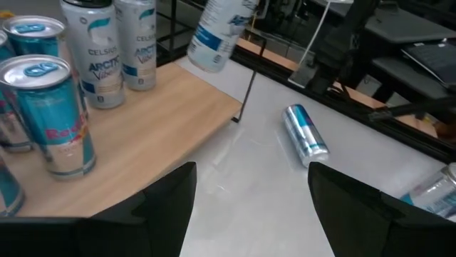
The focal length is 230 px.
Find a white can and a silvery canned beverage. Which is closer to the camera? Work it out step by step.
White can: pixel (92, 28), depth: about 27.1 cm
Silvery canned beverage: pixel (35, 74), depth: about 19.1 cm
Depths: 19.1 < 27.1
Answer: silvery canned beverage
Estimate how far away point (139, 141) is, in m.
0.33
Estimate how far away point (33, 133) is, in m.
0.21
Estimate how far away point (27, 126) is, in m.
0.21
